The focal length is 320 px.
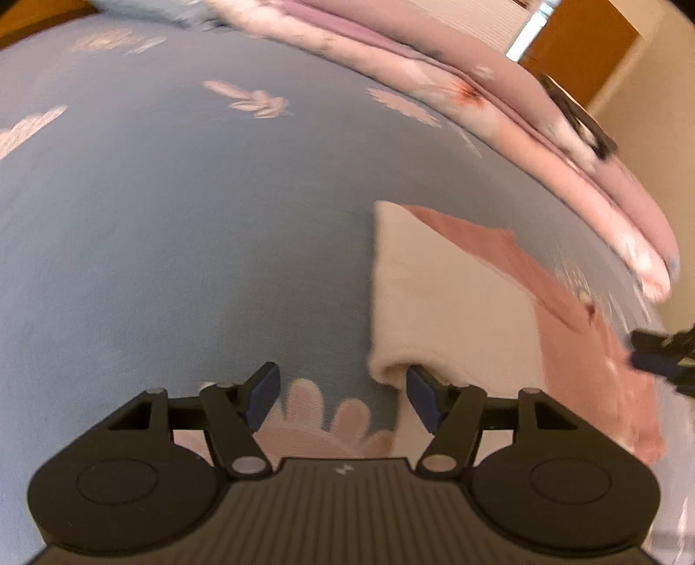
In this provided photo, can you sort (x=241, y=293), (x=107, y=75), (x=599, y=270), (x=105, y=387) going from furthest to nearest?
(x=599, y=270)
(x=107, y=75)
(x=241, y=293)
(x=105, y=387)

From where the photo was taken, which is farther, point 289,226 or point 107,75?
point 107,75

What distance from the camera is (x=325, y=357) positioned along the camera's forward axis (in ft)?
0.582

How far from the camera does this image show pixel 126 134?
0.215m

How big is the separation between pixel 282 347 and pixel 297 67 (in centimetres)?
49.5

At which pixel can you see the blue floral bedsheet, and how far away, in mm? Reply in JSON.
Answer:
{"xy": [174, 244], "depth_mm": 179}

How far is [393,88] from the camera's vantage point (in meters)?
0.576

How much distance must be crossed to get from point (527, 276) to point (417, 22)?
54.6 cm

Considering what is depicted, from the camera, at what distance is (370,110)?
42.7 centimetres

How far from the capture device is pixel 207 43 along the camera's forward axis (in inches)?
16.32

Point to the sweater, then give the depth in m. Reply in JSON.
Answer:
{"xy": [456, 304], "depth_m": 0.204}

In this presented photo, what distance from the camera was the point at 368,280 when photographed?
223 mm

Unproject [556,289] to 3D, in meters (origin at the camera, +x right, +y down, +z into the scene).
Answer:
(0.261, 0.002, 0.328)

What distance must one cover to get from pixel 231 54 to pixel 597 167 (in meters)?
0.813

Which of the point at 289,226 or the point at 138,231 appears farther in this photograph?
the point at 289,226

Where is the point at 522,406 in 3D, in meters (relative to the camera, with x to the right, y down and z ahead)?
(0.052, 0.034, 0.077)

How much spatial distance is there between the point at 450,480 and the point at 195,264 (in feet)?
0.571

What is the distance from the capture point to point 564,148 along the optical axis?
1.808 feet

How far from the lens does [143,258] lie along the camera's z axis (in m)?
0.165

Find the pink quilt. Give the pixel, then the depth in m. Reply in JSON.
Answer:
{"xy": [500, 100], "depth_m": 0.535}
